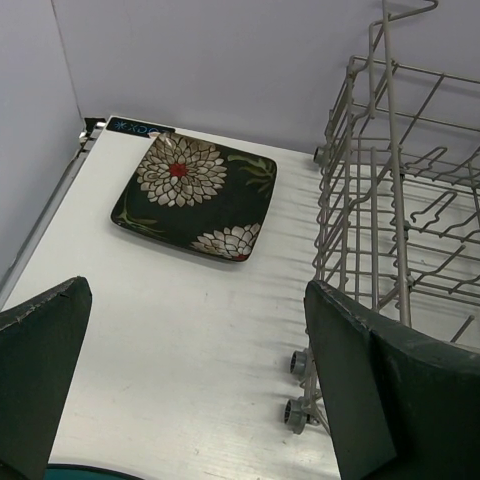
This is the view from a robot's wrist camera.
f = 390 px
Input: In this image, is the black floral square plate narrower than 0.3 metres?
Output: Yep.
